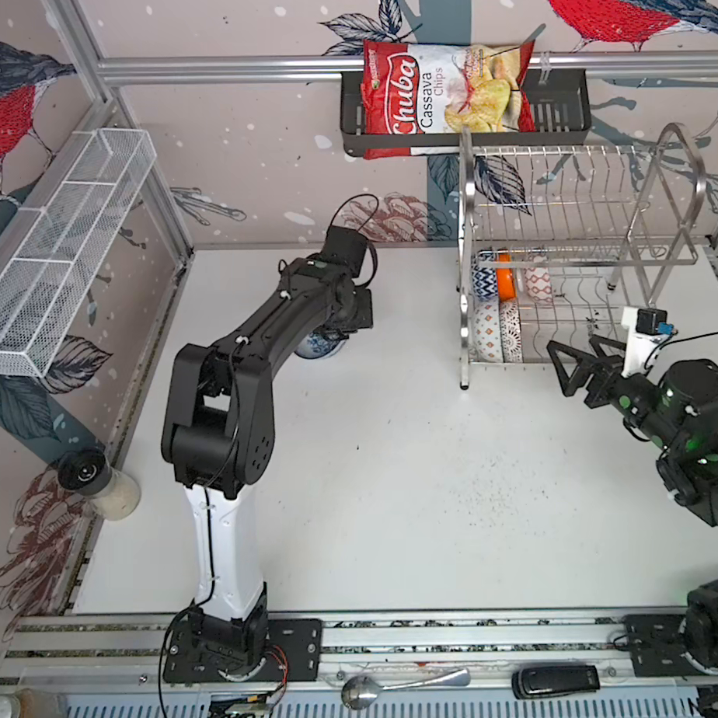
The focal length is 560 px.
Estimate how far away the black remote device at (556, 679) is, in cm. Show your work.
Physical size ≈ 11.3 cm
Opposite edges: (511, 684), (600, 674)
Size in pixels = √((600 - 511)² + (684 - 674)²) = 90 px
Depth = focal length · physical size / size in pixels = 560 · 11.3 / 90 = 70.3 cm
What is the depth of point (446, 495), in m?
0.886
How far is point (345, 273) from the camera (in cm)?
75.3
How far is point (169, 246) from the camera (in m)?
1.254
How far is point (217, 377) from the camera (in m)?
0.578
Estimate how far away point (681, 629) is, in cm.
74.6
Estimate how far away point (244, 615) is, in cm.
63.2
